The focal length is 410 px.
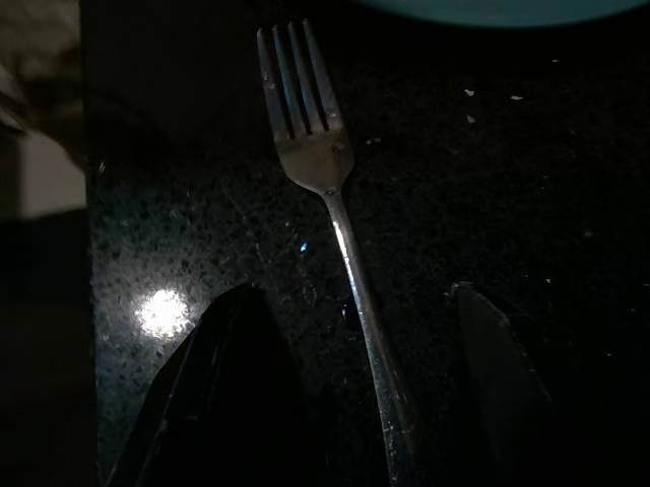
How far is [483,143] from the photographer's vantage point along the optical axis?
128 mm

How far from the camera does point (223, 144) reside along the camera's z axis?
0.424 ft

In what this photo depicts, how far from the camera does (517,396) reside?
0.248 ft

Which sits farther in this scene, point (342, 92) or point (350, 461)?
point (342, 92)

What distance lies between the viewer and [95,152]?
0.428ft

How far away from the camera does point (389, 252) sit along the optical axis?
0.374 ft

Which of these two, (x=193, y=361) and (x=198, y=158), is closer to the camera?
(x=193, y=361)

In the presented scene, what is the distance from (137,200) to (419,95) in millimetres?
94

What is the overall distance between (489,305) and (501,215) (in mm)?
40

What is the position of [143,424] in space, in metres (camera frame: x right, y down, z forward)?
(-0.030, 0.031, 0.066)

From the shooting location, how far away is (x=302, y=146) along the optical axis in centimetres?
12.7

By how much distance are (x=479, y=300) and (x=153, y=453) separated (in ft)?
0.24

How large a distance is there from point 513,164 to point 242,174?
8.2 centimetres

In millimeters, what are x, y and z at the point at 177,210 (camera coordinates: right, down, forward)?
(-45, -7, 123)

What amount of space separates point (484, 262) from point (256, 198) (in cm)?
6.4

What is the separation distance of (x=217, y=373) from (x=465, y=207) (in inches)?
3.30

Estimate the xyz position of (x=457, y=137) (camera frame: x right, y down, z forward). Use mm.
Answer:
(40, -30, 129)

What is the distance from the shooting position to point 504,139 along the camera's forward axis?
0.13m

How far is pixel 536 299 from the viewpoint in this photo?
105 mm

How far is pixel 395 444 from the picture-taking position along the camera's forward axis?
0.09 m

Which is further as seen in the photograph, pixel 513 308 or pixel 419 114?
pixel 419 114
